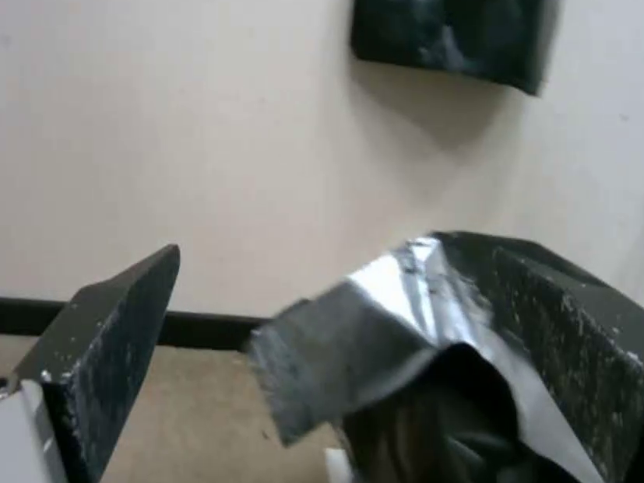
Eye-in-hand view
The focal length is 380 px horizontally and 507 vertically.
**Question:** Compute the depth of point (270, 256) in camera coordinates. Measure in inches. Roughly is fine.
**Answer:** ~27 inches

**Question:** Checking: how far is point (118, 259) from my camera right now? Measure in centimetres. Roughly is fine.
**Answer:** ~67 centimetres

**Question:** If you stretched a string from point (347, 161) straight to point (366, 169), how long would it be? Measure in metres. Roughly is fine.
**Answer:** ~0.03 metres

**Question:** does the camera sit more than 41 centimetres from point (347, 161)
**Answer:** Yes

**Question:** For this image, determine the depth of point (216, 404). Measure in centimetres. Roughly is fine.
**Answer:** ~57 centimetres

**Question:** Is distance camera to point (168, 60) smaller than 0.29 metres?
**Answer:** No

